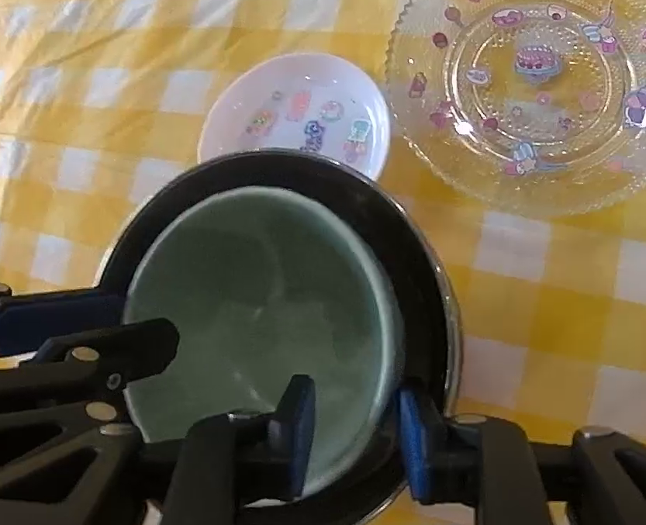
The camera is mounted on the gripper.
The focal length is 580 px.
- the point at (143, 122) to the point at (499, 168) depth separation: 6.6 cm
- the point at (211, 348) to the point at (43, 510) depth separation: 11.8 cm
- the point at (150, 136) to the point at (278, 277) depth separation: 14.7 cm
